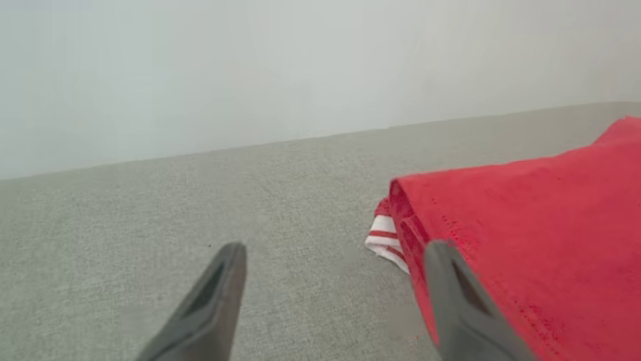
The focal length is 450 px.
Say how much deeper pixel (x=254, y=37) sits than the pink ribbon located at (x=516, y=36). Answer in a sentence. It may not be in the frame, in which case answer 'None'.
None
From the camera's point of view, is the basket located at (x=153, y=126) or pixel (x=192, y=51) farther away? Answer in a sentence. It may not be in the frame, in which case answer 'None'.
None
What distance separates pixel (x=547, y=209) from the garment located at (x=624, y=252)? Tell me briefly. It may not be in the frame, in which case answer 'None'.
Close to 4.0 cm.
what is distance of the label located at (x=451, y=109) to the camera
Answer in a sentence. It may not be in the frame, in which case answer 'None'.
None
